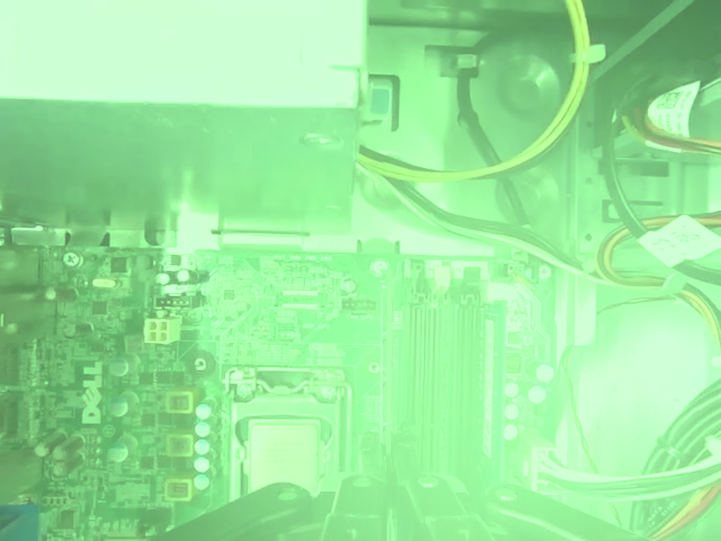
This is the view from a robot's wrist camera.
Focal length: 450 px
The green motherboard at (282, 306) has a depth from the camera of 7.7 in.
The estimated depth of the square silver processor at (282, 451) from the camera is 7.4 in.
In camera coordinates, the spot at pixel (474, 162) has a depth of 8.3 in.
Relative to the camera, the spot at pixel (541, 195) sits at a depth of 8.3 in.
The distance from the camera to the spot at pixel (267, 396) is 7.5 in.
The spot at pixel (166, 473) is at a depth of 7.5 in.
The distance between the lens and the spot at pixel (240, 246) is 7.9 in.
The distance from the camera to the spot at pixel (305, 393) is 7.5 in.
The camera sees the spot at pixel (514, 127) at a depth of 8.3 in.
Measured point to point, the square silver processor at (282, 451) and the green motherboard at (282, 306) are 2.4 in apart.
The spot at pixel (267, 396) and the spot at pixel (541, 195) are 6.1 in apart.
